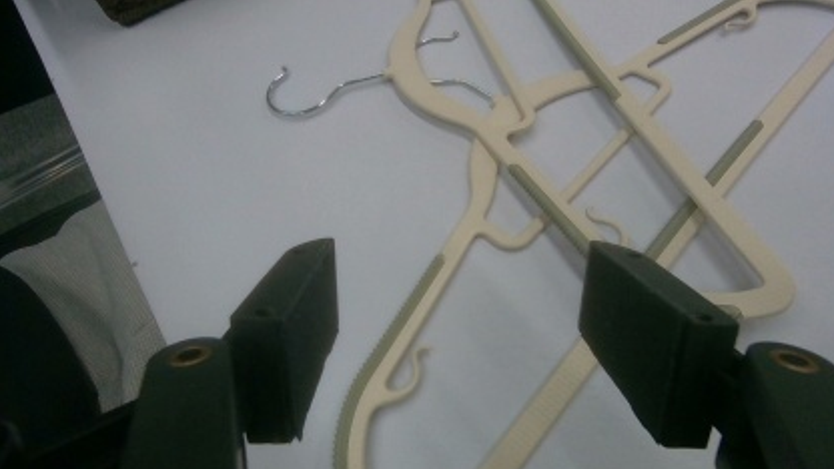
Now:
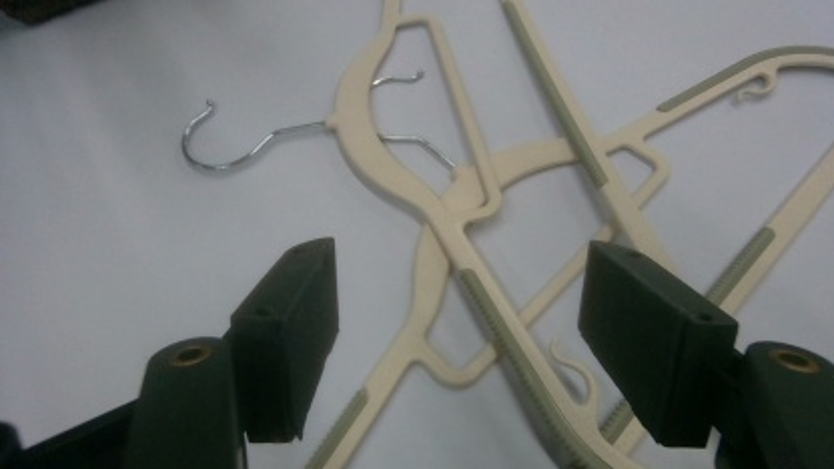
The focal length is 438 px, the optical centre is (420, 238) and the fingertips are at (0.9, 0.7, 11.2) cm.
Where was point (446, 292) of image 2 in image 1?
[497, 183]
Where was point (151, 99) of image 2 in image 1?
[234, 68]
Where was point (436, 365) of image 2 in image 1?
[495, 235]
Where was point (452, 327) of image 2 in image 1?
[505, 208]
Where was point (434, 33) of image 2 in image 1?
[463, 2]
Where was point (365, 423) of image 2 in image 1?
[444, 280]
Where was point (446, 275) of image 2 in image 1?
[496, 171]
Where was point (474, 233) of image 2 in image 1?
[515, 142]
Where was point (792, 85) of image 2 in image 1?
[771, 16]
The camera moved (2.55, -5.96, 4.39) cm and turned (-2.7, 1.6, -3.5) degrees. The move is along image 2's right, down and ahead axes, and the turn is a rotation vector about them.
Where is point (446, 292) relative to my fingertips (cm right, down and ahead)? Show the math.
In image 1: (497, 183)
Lens distortion: small
Corrected for the turn = (497, 183) rotated by (2.7, -1.6, 3.5) degrees = (489, 167)
Disparity in y = 167 - 292 = -125 px
Pixels from centre = 167 - 238 = -71 px
Depth = (focal length * move down - pixels from centre * move ahead) / disparity = (438 * (-5.96) - (-71) * 4.39) / (-125) = (-2610.48 - (-311.69)) / (-125) = -2298.79 / (-125) = 18.4 cm
Right of the camera = (x - centre x) * depth / focal length = (446 - 420) * 18.4 / 438 = 1.1 cm
Down from the camera = (y - centre y) * depth / focal length = (292 - 238) * 18.4 / 438 = 2.3 cm
Offset = (right, down, depth) - fingertips = (1.1, 2.3, 18.4) - (0.9, 0.7, 11.2) = (0.2, 1.6, 7.2) cm
Between the fingers? no
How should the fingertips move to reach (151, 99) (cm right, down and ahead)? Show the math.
In image 1: (234, 68)
Lens distortion: small
Corrected for the turn = (234, 68) rotated by (2.7, -1.6, 3.5) degrees = (227, 30)
Disparity in x = 227 - 151 = 76 px
Pixels from centre = 227 - 420 = -193 px
Depth = (focal length * move right - pixels from centre * move ahead) / disparity = (438 * 2.55 - (-193) * 4.39) / 76 = (1116.9 - (-847.27)) / 76 = 1964.17 / 76 = 25.8 cm
Right of the camera ≈ -16.0 cm
Down from the camera ≈ -8.3 cm
Offset = (right, down, depth) - fingertips = (-16.0, -8.3, 25.8) - (0.9, 0.7, 11.2) = (-16.9, -9.0, 14.6) cm
Between the fingers? no
